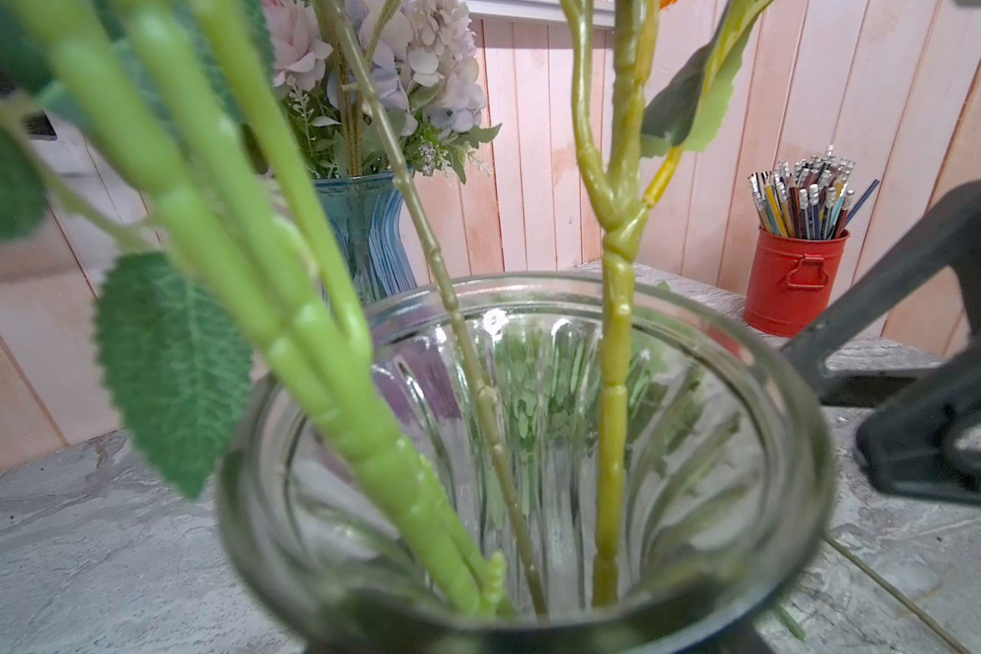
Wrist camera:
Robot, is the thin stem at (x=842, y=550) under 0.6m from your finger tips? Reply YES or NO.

YES

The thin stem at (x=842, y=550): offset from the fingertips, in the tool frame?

right: 20.2cm, down: 15.5cm and forward: 11.5cm

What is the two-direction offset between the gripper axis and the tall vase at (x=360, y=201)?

left: 11.9cm and up: 3.1cm

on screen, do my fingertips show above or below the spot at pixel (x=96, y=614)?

above

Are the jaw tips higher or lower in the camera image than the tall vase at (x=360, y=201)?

lower

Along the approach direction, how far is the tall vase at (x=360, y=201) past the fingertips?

about 23.0cm

